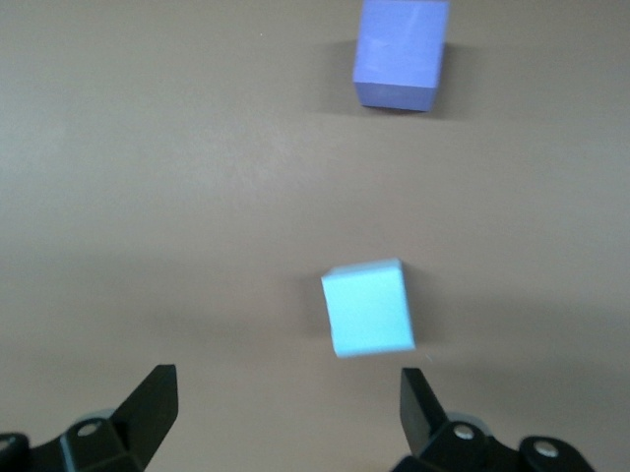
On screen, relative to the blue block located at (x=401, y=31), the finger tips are lower.
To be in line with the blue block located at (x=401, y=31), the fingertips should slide 2.8 inches right.
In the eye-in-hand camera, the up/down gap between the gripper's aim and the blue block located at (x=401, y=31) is 7.6 inches up.
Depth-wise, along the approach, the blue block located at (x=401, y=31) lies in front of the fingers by 5.0 inches.
